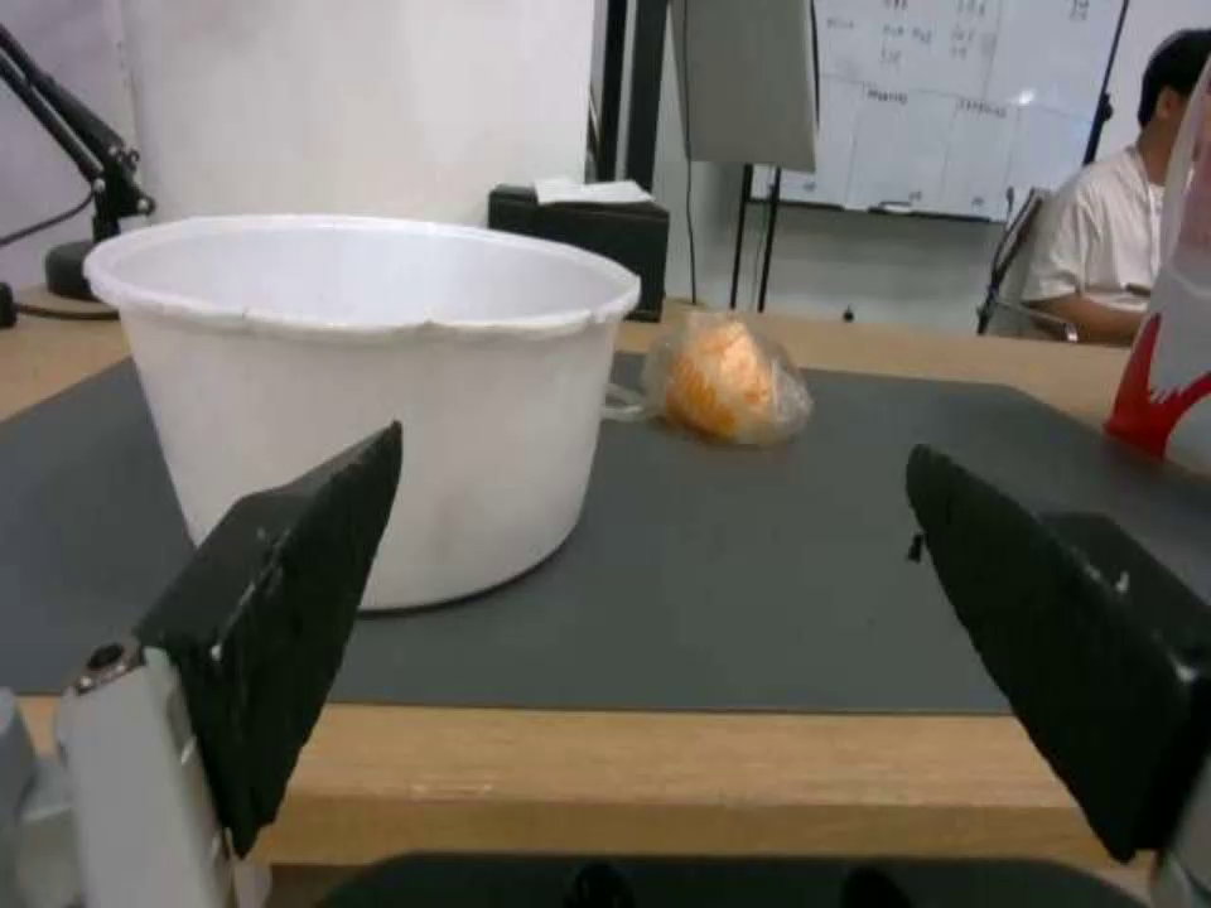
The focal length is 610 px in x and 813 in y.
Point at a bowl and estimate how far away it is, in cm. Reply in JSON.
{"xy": [367, 380], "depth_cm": 19.8}
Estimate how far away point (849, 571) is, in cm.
30.9
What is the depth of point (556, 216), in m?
0.657
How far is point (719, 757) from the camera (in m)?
0.210
